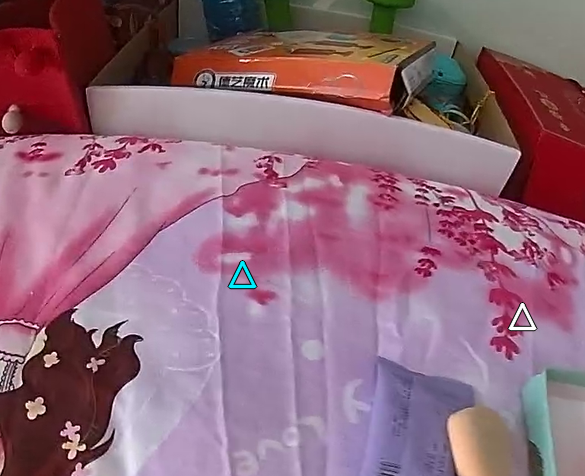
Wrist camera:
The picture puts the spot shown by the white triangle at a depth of 31 cm.
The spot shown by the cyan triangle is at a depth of 30 cm.
